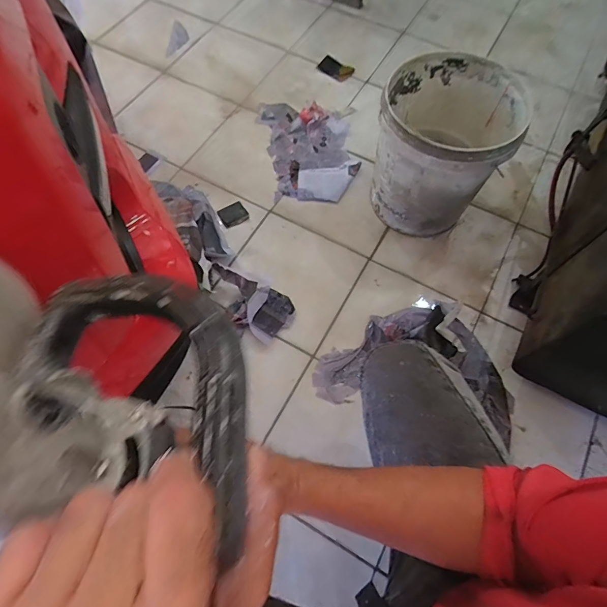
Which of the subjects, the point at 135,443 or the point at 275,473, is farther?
the point at 275,473

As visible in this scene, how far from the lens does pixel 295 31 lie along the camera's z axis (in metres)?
1.361

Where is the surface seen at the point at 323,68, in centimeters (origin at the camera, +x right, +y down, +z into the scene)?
(6.4, -76.4, 127.8)

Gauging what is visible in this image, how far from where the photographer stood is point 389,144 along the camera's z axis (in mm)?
839

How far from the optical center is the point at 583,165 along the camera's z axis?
987mm

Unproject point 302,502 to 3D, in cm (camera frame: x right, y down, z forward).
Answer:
(-0.1, 17.2, 34.0)

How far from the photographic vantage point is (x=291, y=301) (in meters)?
0.938

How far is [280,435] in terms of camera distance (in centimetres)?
82.8

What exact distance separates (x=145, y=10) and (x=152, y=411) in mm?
1665

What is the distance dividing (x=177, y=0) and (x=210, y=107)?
1.864ft

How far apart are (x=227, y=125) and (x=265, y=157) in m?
0.159

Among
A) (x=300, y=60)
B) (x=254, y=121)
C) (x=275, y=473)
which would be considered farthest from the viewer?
(x=300, y=60)

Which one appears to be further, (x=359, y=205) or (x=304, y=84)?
(x=304, y=84)

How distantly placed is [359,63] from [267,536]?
4.771 ft

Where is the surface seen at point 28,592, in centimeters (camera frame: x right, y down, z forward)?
(-10.5, 11.0, 15.0)

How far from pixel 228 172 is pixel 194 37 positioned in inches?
23.69

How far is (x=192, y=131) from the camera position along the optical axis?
115.4cm

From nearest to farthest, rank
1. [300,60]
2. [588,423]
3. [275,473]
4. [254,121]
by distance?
[275,473], [588,423], [254,121], [300,60]

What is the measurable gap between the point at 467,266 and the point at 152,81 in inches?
43.60

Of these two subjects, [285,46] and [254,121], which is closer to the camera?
[254,121]

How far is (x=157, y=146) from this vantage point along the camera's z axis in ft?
3.759

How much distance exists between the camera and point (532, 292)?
0.872 meters

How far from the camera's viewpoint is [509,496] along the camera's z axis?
1.157 feet
